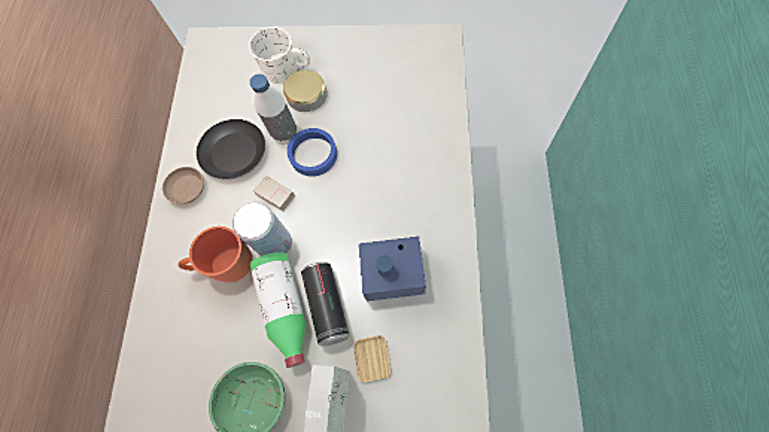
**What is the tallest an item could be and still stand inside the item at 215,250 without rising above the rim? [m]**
0.072 m

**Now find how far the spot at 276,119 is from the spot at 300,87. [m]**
0.125 m

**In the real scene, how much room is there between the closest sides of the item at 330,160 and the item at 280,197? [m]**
0.042 m

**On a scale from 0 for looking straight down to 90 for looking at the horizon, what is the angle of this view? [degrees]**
21°

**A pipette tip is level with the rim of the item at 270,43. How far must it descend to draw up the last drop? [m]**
0.073 m

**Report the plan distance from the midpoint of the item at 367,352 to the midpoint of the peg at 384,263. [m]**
0.140 m

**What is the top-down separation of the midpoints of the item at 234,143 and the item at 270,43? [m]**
0.217 m

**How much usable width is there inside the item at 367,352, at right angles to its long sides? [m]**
0.051 m

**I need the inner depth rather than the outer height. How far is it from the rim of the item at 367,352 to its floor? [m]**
0.008 m

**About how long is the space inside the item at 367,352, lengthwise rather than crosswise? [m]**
0.064 m

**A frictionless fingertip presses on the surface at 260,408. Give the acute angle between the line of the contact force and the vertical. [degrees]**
0°

